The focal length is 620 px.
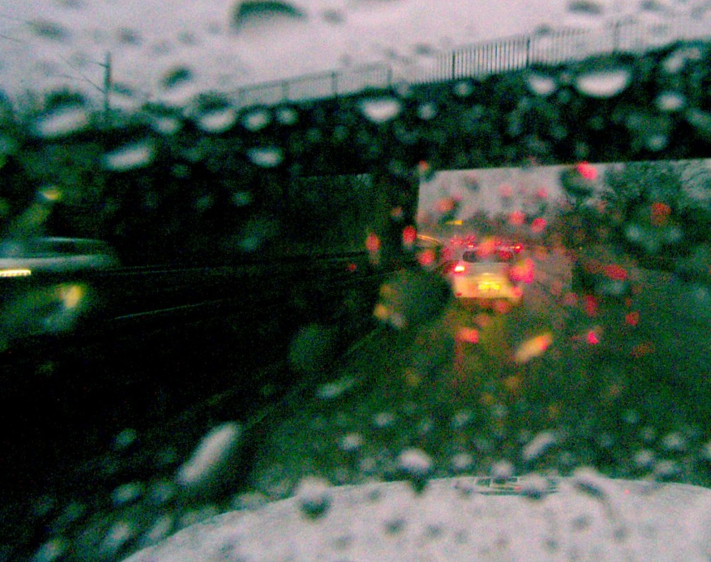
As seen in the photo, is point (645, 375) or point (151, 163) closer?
point (645, 375)

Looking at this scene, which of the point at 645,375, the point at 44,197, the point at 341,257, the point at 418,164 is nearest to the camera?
the point at 645,375

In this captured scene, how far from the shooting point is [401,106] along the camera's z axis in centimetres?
2067

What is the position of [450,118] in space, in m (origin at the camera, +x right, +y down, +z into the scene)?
(3.08, -5.17, 19.67)

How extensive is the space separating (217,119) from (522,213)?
17024mm

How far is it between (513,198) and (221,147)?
18265mm

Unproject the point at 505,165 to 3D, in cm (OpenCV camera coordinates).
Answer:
(648, -491, 2597)

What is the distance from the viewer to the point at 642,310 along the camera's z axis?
17540 mm

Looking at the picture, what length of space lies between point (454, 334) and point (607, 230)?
7519 mm

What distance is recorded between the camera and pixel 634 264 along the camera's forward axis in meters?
17.9

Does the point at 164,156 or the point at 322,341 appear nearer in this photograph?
the point at 322,341

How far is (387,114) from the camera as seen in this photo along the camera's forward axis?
2175 cm

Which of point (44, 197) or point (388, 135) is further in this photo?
point (44, 197)

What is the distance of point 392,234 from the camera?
23788 mm

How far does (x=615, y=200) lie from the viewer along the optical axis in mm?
17803

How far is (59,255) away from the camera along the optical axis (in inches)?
690

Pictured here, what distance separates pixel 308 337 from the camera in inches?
388

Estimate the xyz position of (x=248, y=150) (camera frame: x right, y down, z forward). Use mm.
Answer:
(-4233, -5420, 27501)

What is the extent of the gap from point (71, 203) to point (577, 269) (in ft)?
90.8

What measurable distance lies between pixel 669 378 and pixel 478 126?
13.9 meters

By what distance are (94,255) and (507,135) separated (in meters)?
12.1

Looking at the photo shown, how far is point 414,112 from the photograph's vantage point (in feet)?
68.2

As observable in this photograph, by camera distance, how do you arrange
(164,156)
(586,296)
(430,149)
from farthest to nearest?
1. (164,156)
2. (430,149)
3. (586,296)
